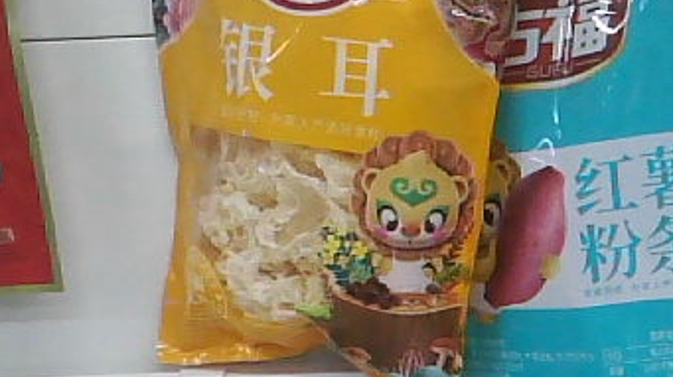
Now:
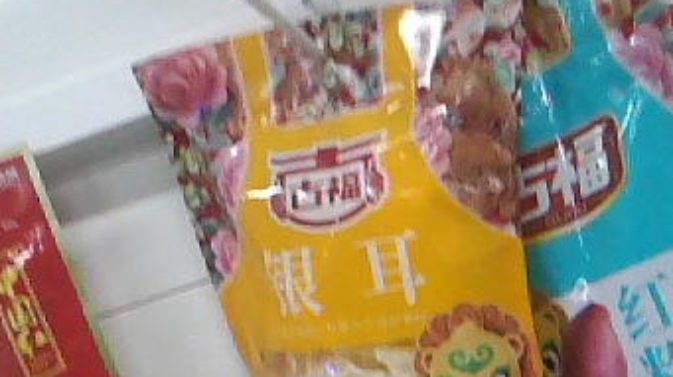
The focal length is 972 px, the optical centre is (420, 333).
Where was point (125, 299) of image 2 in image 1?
[54, 28]
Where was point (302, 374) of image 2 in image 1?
[232, 159]
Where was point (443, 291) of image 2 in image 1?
[404, 112]
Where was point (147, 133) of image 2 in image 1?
out of view
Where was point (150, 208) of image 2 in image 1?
out of view
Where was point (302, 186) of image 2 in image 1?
out of view
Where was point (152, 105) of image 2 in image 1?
out of view
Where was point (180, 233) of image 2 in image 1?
out of view
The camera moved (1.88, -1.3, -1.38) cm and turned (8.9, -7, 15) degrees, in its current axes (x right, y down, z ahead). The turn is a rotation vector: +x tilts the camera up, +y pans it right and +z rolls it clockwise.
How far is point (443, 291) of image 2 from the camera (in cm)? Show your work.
Same point in image 1: (404, 112)
Lens distortion: small
Corrected for the turn = (404, 112) rotated by (-8.9, 7, -15) degrees = (485, 261)
Shift in x = 485 - 443 = 42 px
Pixels from centre = 485 - 420 = 65 px
Depth = (focal length * move right - pixels from centre * move ahead) / shift = (972 * 1.88 - 65 * (-1.38)) / 42 = (1827.36 - (-89.7)) / 42 = 1917.06 / 42 = 45.6 cm
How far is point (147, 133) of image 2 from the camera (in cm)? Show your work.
Same point in image 1: out of view, so can't triangulate
Estimated depth ~ 52.8 cm
